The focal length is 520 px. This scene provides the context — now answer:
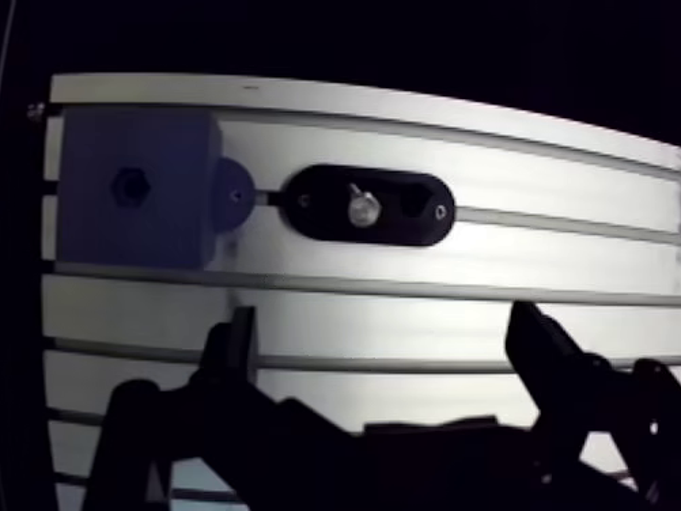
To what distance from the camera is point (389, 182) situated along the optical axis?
1.016 ft

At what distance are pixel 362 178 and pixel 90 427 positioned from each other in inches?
9.38

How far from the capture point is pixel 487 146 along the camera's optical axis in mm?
332

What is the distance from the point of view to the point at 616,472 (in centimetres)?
36.9

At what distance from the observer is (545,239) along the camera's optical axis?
339 millimetres

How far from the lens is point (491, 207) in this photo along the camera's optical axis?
0.331m

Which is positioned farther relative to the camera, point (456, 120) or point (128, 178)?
point (456, 120)

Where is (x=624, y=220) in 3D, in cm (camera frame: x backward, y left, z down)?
(-34.8, -21.3, -2.6)

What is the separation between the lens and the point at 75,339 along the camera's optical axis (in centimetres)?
29.7

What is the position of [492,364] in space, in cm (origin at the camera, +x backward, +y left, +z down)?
(-34.4, -10.6, 7.5)

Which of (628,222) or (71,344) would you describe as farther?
(628,222)

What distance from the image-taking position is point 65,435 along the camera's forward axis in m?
0.300

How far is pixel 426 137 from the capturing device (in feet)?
1.056

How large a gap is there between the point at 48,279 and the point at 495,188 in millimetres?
294

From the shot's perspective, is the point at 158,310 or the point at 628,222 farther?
the point at 628,222

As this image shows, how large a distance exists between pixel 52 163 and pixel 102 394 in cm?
15.2

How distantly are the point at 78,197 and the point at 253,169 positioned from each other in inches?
4.38

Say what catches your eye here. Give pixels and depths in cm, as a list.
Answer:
- black oval holder (370,204): 26.6 cm
- blue block (133,186): 23.1 cm
